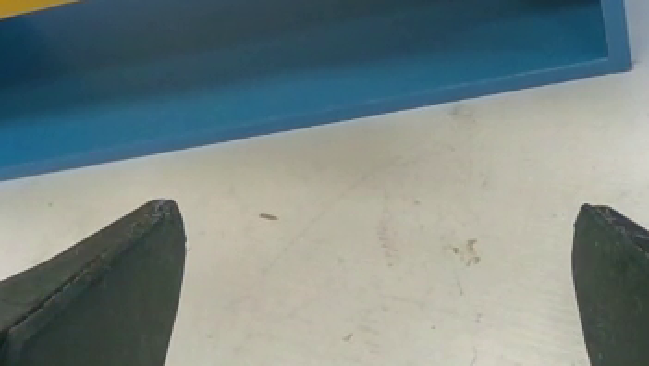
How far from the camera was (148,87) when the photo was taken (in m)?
0.582

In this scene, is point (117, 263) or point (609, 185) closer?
point (117, 263)

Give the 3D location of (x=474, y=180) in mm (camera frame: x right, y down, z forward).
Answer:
(84, -2, 442)

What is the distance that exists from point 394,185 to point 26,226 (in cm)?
25.4

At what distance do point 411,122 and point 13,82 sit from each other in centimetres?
34.0

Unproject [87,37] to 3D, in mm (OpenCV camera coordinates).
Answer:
(-188, -117, 652)

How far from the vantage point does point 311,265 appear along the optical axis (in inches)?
17.58

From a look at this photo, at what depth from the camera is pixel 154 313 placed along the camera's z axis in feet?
0.445

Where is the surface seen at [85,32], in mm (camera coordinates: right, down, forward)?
(-191, -122, 657)

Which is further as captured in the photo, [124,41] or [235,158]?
[124,41]

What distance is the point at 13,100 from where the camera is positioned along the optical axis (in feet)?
2.074

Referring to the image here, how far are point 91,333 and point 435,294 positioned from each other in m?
0.315

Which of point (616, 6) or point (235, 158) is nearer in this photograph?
point (616, 6)

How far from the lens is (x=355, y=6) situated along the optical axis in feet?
1.828

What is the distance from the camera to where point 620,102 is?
0.437 m

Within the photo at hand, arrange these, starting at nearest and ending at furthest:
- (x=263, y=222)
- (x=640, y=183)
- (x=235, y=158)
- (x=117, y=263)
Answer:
1. (x=117, y=263)
2. (x=640, y=183)
3. (x=263, y=222)
4. (x=235, y=158)

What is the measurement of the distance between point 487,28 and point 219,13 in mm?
215

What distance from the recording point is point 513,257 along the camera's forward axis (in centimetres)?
40.4

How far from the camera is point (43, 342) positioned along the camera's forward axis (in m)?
0.093

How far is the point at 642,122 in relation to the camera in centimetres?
42.3

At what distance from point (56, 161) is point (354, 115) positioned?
0.708 ft

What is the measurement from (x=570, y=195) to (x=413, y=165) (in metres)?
0.094

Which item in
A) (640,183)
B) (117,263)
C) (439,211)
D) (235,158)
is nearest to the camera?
(117,263)
